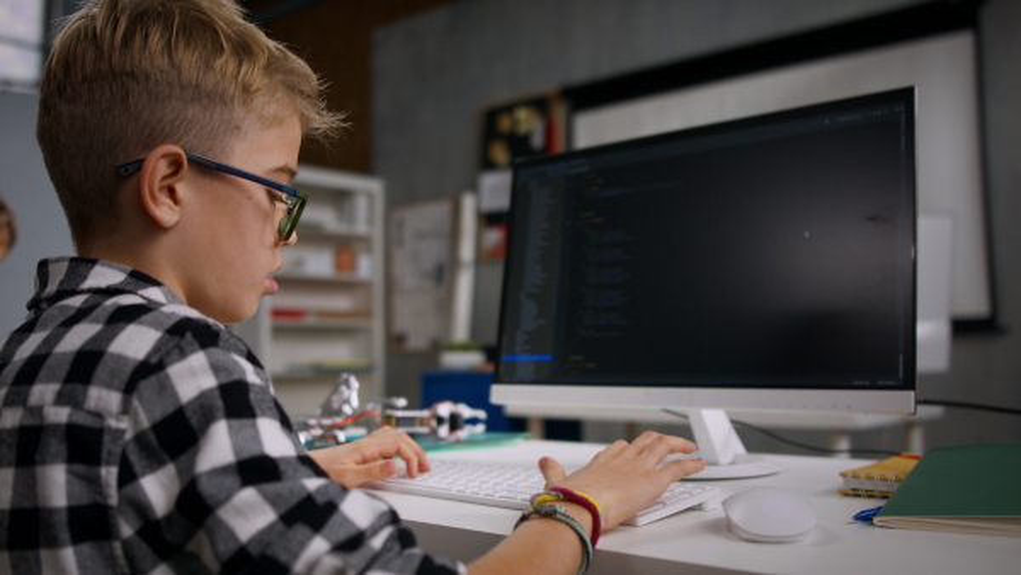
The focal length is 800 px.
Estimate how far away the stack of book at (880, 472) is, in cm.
89.6
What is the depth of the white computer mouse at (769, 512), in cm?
69.1
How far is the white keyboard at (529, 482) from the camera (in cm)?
89.8
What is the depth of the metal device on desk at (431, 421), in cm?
135.5
